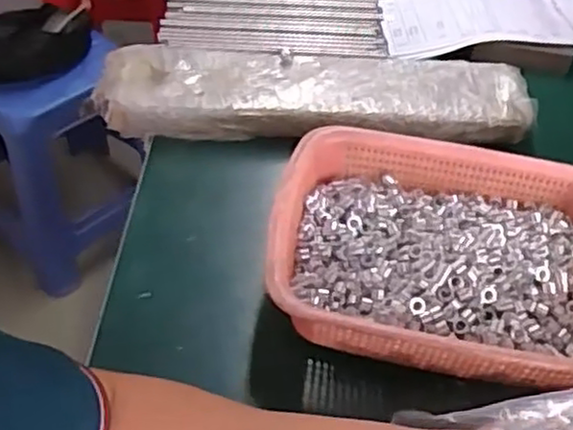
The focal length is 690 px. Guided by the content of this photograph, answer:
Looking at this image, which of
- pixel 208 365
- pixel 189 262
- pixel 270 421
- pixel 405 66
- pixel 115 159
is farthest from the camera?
pixel 115 159

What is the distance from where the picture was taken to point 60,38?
4.063ft

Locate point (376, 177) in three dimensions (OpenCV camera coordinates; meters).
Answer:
(0.083, -0.035, 0.638)

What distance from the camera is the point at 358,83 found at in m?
0.733

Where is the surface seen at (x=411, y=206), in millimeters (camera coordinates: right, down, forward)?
(111, -7, 614)

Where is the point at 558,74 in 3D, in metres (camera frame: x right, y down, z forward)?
(0.321, -0.166, 0.816)

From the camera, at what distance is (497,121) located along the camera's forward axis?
0.714 m

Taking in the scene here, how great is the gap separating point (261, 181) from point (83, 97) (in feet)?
2.149

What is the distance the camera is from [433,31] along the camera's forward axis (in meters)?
0.870

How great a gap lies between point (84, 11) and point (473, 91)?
0.829 m

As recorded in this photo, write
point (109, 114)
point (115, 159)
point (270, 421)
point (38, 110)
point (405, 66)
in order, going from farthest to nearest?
point (115, 159) → point (38, 110) → point (405, 66) → point (109, 114) → point (270, 421)

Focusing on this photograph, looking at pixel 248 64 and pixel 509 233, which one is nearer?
pixel 509 233

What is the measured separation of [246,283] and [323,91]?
24.5 centimetres

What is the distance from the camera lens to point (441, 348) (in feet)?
1.631

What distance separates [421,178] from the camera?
25.05 inches

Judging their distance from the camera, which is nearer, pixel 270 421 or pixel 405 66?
pixel 270 421

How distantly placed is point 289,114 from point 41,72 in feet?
2.219

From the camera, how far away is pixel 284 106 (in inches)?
27.71

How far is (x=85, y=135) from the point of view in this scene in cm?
162.5

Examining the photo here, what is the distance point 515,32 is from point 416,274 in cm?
40.8

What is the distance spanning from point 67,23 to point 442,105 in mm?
805

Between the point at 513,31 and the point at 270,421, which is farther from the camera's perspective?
the point at 513,31

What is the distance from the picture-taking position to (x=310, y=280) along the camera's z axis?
0.564 metres
